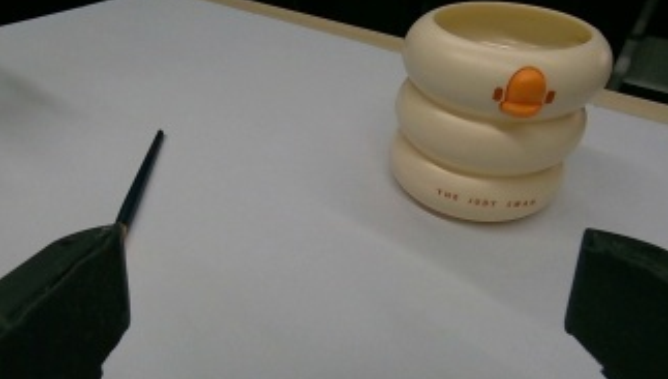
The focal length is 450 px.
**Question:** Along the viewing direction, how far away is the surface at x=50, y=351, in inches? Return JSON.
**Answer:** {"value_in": 2.4}

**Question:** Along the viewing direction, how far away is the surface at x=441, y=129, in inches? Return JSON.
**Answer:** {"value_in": 9.3}

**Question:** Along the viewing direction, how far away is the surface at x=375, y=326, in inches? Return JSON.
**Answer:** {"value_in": 8.0}

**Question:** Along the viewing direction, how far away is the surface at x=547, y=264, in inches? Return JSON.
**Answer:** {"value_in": 9.4}

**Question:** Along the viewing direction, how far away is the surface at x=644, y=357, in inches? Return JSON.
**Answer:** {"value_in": 3.0}

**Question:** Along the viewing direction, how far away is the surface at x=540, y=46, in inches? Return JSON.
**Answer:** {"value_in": 10.7}

